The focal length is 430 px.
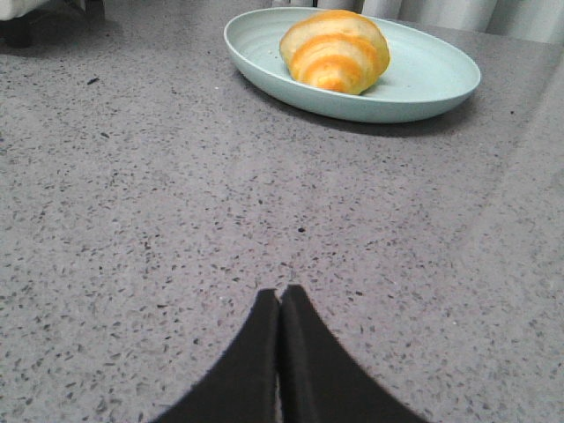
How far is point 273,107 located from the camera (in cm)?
30.0

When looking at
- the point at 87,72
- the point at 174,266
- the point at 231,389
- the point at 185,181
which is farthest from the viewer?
the point at 87,72

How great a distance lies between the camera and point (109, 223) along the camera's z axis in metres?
0.188

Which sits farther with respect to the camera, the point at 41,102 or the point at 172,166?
the point at 41,102

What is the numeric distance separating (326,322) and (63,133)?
17.8 centimetres

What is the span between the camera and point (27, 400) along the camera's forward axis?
12.6 cm

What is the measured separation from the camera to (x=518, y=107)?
359 mm

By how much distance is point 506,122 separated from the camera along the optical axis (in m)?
0.330

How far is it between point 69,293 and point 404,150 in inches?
8.02

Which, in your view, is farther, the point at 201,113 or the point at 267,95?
the point at 267,95

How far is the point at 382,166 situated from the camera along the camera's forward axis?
25.5 centimetres

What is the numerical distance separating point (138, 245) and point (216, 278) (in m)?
0.037

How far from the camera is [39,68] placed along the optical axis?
11.80 inches

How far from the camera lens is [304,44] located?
0.310 metres

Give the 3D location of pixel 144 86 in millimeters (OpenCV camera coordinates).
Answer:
(-96, -79, 298)

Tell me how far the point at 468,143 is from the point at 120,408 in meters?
0.260

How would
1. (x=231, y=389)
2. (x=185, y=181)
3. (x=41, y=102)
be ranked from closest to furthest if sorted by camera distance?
(x=231, y=389) < (x=185, y=181) < (x=41, y=102)

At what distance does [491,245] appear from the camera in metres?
0.209

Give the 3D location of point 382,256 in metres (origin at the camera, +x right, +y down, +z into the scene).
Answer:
(0.043, 0.024, 0.193)

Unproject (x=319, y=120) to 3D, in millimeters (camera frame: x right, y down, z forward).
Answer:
(23, -56, 293)

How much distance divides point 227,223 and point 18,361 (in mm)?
94

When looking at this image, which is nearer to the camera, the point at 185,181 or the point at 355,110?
the point at 185,181

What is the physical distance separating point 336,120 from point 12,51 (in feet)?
0.788
